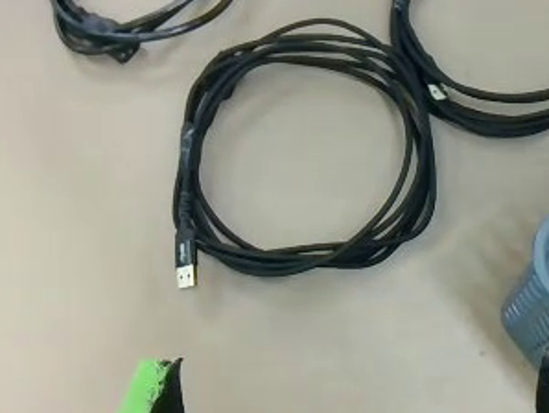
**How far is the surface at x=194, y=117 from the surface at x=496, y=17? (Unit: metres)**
0.224

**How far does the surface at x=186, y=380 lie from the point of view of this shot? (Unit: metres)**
0.388

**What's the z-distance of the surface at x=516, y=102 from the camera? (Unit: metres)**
0.405

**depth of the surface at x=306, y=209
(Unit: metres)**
0.413

